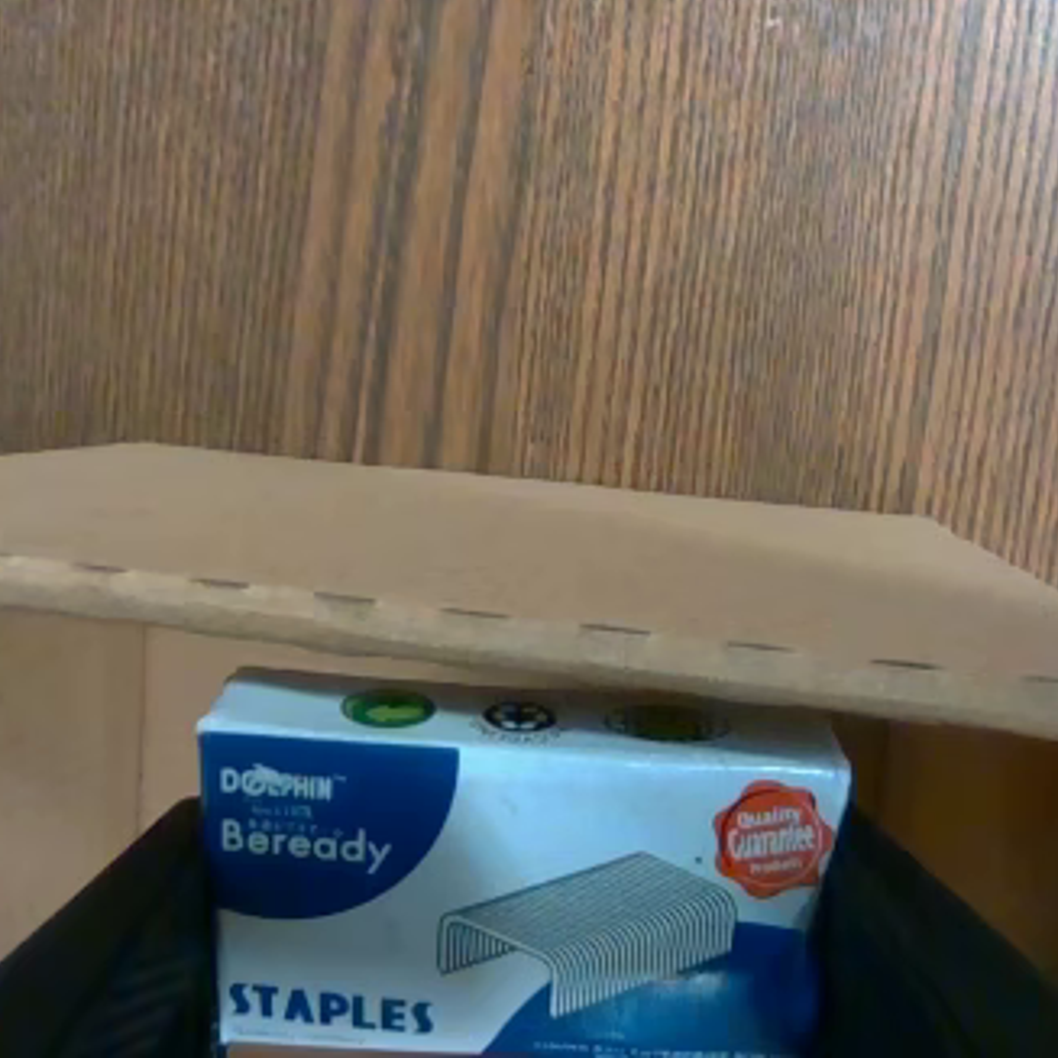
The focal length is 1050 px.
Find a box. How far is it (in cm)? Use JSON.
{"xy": [516, 862], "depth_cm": 8.2}
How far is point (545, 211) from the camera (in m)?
0.17
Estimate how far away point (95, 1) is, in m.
0.18
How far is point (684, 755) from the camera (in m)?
0.08
